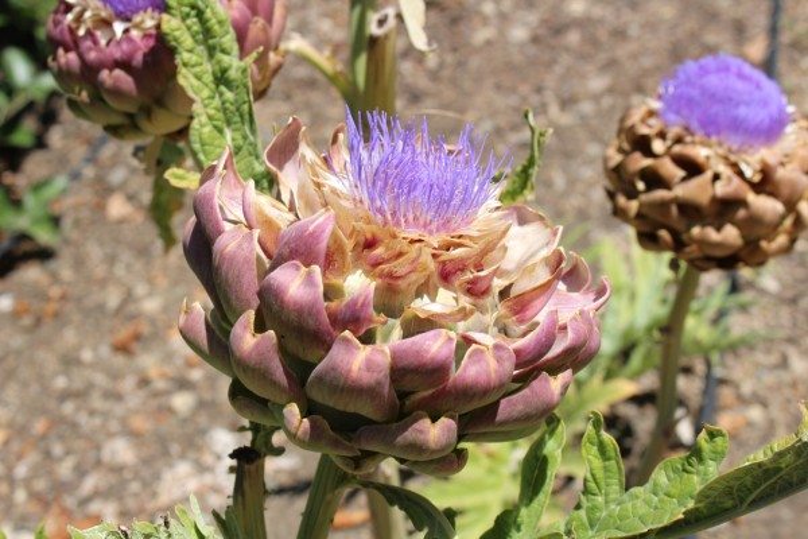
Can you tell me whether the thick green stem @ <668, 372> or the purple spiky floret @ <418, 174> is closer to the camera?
The purple spiky floret.
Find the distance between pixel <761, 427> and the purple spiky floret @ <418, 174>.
654 millimetres.
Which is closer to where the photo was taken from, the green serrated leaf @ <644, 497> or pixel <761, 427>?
The green serrated leaf @ <644, 497>.
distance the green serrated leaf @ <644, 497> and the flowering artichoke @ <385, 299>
106 millimetres.
